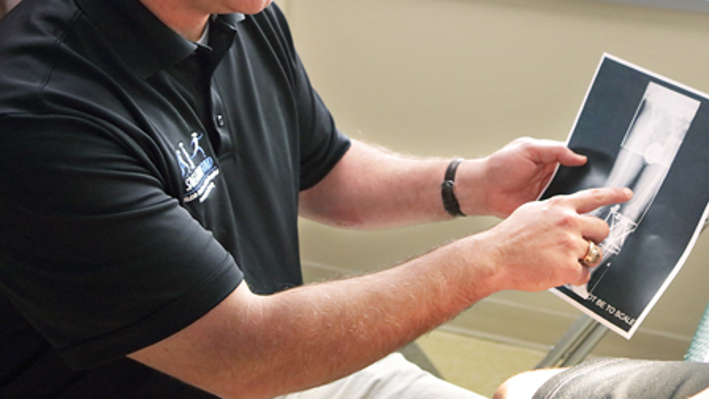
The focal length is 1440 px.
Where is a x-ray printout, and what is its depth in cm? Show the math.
Position in the image: (660, 182)
Endpoints: (619, 331), (663, 78)
Size in the image = sqrt((663 - 619)**2 + (331 - 78)**2) = 257 px
Actual size ~ 24.9 cm
Distance = focal length * actual size / size in the image = 1440 * 24.9 / 257 = 139.5 cm
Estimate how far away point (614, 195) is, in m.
1.409
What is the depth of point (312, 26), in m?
2.261
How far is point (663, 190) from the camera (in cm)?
139.7
